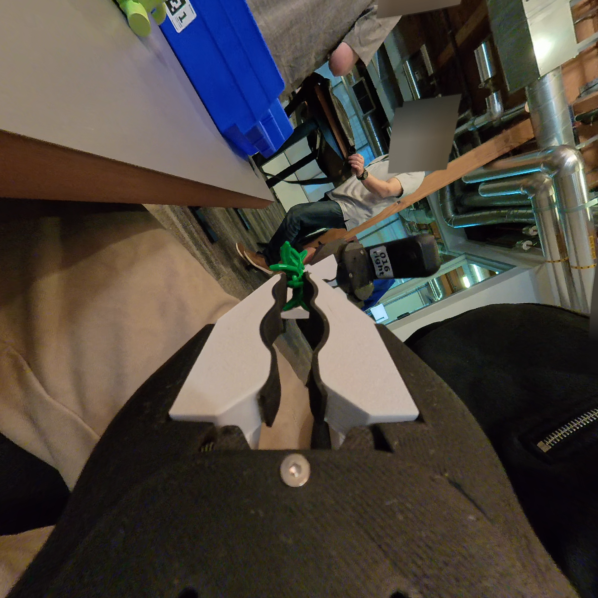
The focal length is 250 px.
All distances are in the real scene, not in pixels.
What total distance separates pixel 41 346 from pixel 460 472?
0.23 metres

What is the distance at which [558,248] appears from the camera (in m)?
2.24

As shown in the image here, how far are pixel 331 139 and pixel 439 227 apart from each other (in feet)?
11.25

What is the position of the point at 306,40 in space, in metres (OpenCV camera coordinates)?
(0.026, -0.920, 0.894)

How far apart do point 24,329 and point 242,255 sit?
6.650 ft

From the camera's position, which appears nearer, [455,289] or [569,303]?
[569,303]

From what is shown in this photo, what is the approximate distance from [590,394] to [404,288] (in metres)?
3.95

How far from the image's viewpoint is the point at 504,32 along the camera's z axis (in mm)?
1915

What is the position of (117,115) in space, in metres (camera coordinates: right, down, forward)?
(-0.089, -0.090, 0.123)

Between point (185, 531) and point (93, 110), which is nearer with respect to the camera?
point (185, 531)

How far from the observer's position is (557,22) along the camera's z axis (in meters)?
1.73

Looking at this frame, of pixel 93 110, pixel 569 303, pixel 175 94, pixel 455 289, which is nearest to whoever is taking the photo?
pixel 93 110

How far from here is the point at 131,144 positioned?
0.12 m

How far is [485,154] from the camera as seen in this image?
97.28 inches

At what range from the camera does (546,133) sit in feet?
6.72

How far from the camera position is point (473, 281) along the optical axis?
391.9cm

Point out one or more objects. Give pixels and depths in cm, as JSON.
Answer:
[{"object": "person", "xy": [356, 197], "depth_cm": 184.3}, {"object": "blue bin", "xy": [226, 64], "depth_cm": 31.2}]

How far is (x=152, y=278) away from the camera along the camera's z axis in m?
0.20
